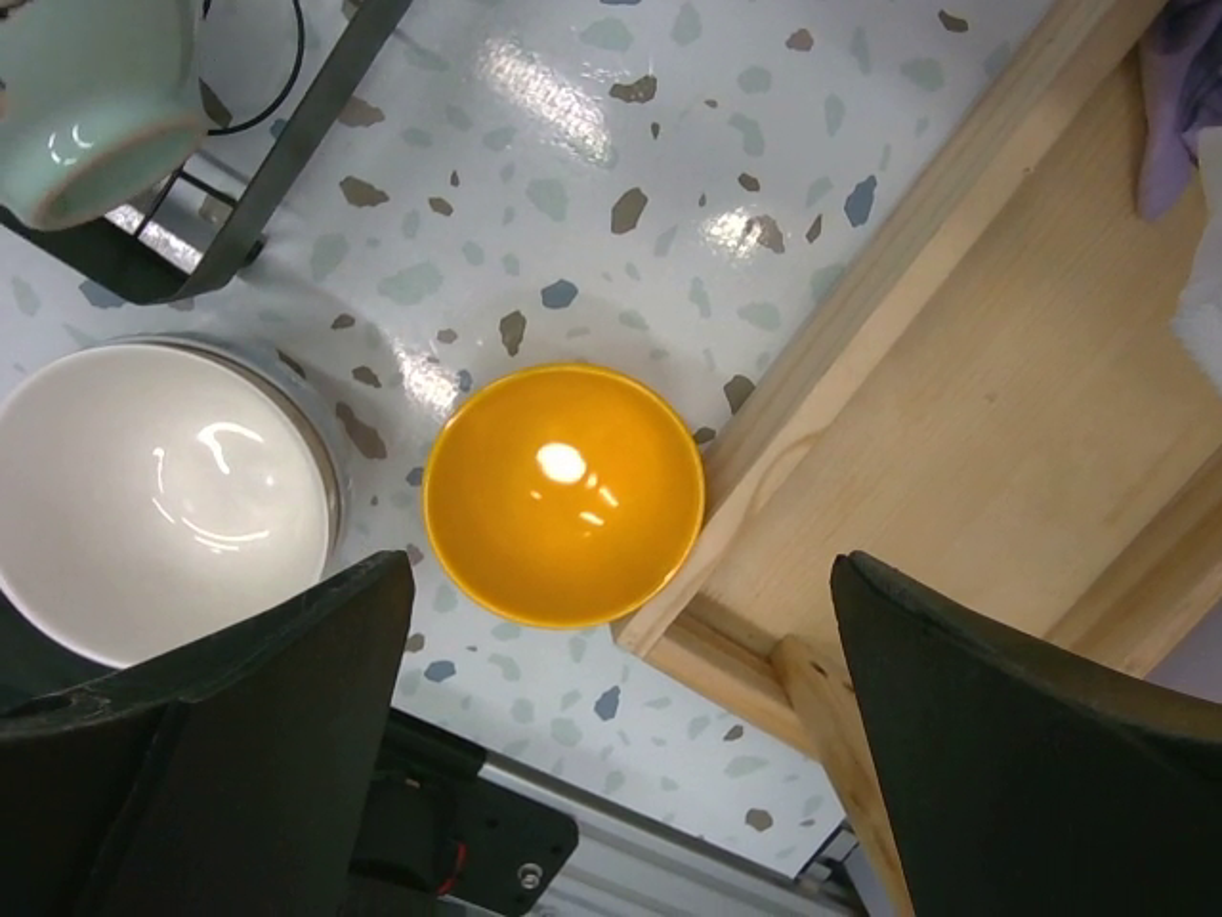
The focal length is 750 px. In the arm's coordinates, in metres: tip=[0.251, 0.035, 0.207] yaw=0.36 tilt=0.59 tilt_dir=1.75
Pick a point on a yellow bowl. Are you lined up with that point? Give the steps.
Yellow bowl: at (566, 476)
Where the gripper would land: (574, 398)
Error right in the picture: about -0.004 m
Error up in the picture: about -0.038 m
Picture right, in the arm's axes = (cos(yaw), sin(yaw)) = (cos(0.36), sin(0.36)) = (0.936, 0.352)
Picture up, in the arm's axes = (-sin(yaw), cos(yaw)) = (-0.352, 0.936)
Move = error right * picture right + error up * picture up = -0.004 * (0.936, 0.352) + (-0.038) * (-0.352, 0.936) = (0.010, -0.037) m
Goal = tip + move = (0.251, 0.035) + (0.010, -0.037) = (0.261, -0.002) m
Length of the move = sqrt(0.010^2 + (-0.037)^2) = 0.038 m
Lined up (within 0.02 m)? 0.038 >= 0.02, so no
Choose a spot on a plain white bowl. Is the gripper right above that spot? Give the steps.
Plain white bowl: at (167, 491)
Where the gripper would land: (574, 398)
Error right in the picture: about -0.166 m
Error up in the picture: about -0.036 m
Picture right, in the arm's axes = (cos(yaw), sin(yaw)) = (cos(0.36), sin(0.36)) = (0.936, 0.352)
Picture up, in the arm's axes = (-sin(yaw), cos(yaw)) = (-0.352, 0.936)
Move = error right * picture right + error up * picture up = -0.166 * (0.936, 0.352) + (-0.036) * (-0.352, 0.936) = (-0.143, -0.092) m
Goal = tip + move = (0.251, 0.035) + (-0.143, -0.092) = (0.108, -0.057) m
Length of the move = sqrt((-0.143)^2 + (-0.092)^2) = 0.170 m
Lined up (within 0.02 m)? 0.170 >= 0.02, so no
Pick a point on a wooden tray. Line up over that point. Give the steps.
Wooden tray: at (990, 419)
Where the gripper would land: (574, 398)
Error right in the picture: about 0.202 m
Error up in the picture: about -0.022 m
Picture right, in the arm's axes = (cos(yaw), sin(yaw)) = (cos(0.36), sin(0.36)) = (0.936, 0.352)
Picture up, in the arm's axes = (-sin(yaw), cos(yaw)) = (-0.352, 0.936)
Move = error right * picture right + error up * picture up = 0.202 * (0.936, 0.352) + (-0.022) * (-0.352, 0.936) = (0.197, 0.051) m
Goal = tip + move = (0.251, 0.035) + (0.197, 0.051) = (0.448, 0.086) m
Length of the move = sqrt(0.197^2 + 0.051^2) = 0.203 m
Lined up already (within 0.02 m)? 0.203 >= 0.02, so no
